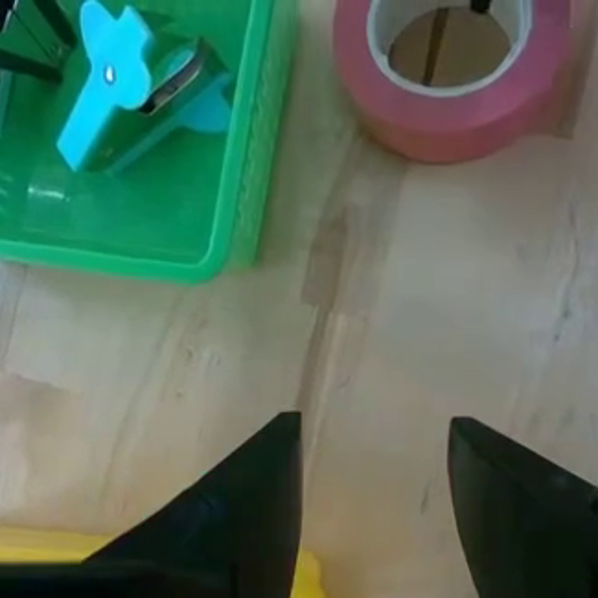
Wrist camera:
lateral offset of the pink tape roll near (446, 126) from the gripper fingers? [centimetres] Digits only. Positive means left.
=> -2.2
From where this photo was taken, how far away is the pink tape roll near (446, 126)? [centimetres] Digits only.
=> 15.5
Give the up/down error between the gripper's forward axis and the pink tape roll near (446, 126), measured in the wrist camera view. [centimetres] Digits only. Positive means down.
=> -5.4
